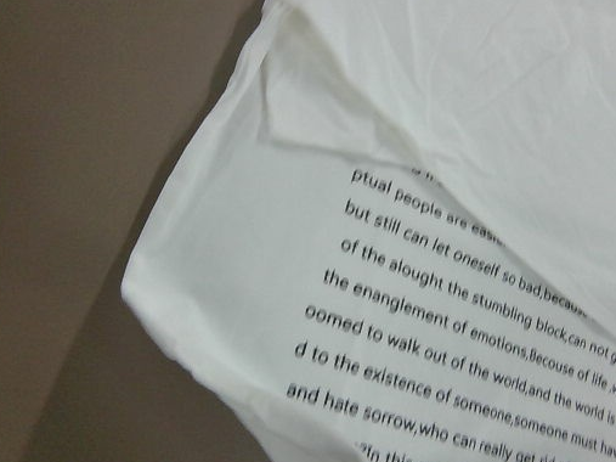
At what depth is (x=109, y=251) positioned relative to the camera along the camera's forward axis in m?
0.317

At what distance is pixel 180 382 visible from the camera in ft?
1.053

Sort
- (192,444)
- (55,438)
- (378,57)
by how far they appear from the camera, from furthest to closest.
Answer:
(378,57), (192,444), (55,438)

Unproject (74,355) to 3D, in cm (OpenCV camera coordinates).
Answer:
(-12.4, 6.6, 30.5)

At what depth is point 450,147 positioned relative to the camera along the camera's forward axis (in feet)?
1.307

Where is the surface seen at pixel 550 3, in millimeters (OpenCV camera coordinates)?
(203, -190, 463)

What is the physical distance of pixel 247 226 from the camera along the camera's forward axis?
338 mm

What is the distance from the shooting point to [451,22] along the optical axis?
417mm

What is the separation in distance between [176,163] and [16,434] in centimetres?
16.4

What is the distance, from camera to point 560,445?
39.4 cm

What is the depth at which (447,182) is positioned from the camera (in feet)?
1.289

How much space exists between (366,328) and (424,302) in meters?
0.046

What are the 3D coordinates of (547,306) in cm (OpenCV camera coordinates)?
(17.6, 5.6, 40.9)

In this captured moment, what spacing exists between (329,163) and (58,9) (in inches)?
7.03

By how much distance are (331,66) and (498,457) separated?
0.930 feet

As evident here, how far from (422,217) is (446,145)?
0.190 ft

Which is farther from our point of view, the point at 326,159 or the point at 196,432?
the point at 326,159

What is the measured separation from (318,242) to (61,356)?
15.7 cm

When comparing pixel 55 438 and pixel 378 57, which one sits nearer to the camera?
pixel 55 438

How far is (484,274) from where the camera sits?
1.286 ft

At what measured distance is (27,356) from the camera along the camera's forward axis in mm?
298

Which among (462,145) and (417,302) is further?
(462,145)

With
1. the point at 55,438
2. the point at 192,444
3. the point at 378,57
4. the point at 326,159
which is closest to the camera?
the point at 55,438
